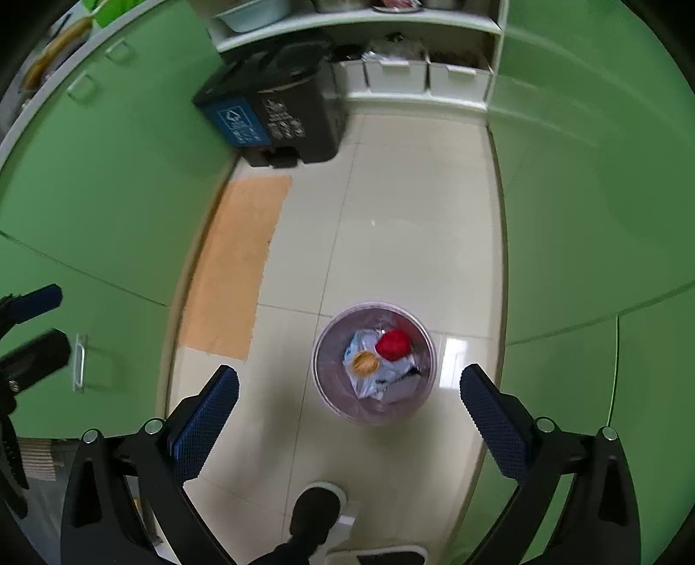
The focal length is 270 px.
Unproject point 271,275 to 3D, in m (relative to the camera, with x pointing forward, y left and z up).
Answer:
(0.735, 0.225, 0.057)

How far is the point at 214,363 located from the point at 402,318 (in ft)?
1.85

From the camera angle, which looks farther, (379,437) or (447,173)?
(447,173)

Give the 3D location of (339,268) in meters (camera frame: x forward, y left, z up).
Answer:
(0.704, 0.030, 0.070)

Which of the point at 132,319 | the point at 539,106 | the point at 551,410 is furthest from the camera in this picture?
the point at 132,319

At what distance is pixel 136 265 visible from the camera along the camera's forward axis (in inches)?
21.27

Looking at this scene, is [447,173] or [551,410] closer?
[551,410]

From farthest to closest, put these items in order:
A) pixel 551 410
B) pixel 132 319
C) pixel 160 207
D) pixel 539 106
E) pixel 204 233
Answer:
pixel 204 233, pixel 160 207, pixel 132 319, pixel 539 106, pixel 551 410

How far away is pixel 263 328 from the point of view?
27.45 inches

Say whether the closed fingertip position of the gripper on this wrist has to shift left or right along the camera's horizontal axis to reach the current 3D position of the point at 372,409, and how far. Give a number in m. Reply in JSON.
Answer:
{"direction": "right", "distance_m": 0.041}

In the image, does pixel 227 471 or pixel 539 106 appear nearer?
pixel 539 106

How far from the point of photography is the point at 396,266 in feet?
2.23

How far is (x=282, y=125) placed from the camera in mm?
653

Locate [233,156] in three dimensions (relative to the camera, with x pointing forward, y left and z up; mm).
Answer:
(855, 452, 534)

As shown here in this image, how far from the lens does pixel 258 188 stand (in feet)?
2.73

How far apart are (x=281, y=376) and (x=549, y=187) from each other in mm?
732

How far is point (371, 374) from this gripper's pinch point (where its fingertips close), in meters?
0.44

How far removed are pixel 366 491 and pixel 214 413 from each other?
648 mm

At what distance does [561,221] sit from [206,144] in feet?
3.22

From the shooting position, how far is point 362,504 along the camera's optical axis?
0.53 meters

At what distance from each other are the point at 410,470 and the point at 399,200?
2.378 ft

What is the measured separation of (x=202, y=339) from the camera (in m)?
0.72

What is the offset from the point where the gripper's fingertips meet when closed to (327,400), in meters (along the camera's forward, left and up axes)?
(0.305, 0.041, -0.143)

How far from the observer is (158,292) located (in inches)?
25.06

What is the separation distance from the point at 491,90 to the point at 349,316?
0.86 meters

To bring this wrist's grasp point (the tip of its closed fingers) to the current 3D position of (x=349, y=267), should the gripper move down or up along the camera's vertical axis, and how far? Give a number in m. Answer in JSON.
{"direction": "up", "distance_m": 0.109}

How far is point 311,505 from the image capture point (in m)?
0.48
